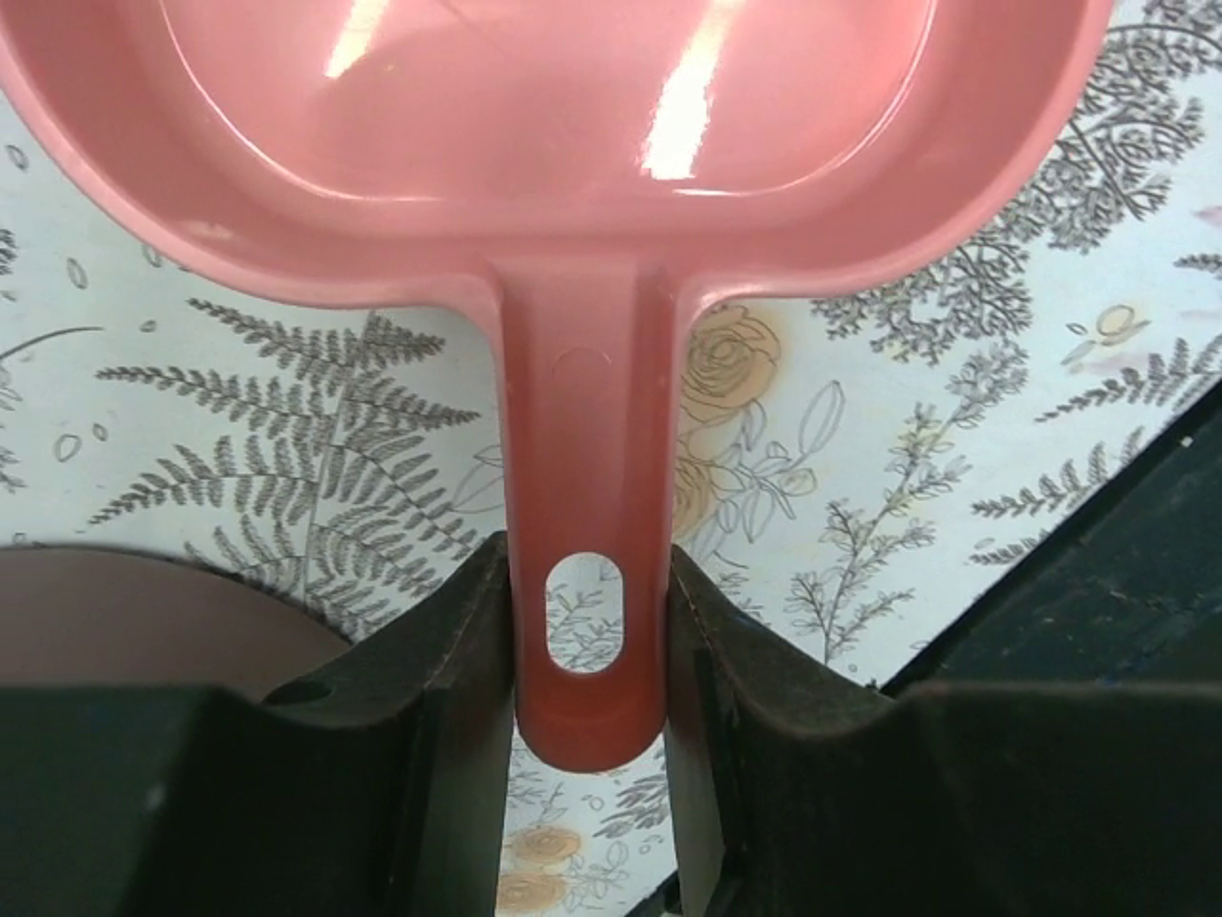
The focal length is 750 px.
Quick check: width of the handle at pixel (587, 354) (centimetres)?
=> Just about 2.5 centimetres.
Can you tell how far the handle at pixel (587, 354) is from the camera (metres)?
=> Estimated at 0.104 metres.
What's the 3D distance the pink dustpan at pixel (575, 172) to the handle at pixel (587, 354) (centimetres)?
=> That's roughly 3.2 centimetres.
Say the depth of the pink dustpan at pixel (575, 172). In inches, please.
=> Estimated at 4.6 inches.
